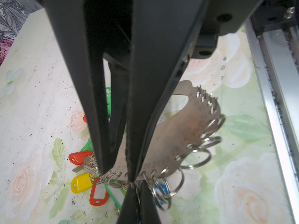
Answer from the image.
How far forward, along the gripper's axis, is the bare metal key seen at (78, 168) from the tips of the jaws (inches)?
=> 3.8 inches
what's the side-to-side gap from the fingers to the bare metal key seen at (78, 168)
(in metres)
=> left 0.093 metres
